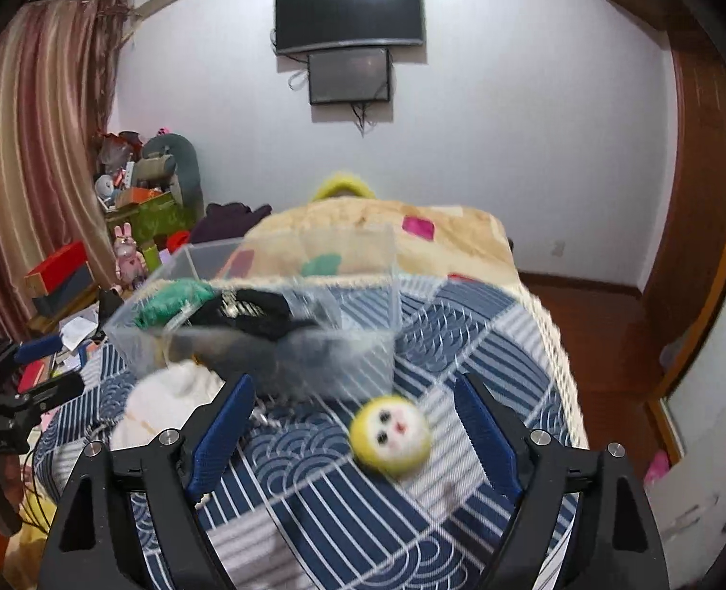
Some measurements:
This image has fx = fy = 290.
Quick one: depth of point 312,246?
317 millimetres.
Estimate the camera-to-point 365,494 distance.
151 millimetres.
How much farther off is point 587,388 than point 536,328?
726 millimetres.
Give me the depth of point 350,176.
1472 millimetres.
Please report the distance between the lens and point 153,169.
1316 millimetres.
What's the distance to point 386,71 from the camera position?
1089 millimetres.
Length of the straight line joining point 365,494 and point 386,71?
1502 millimetres.
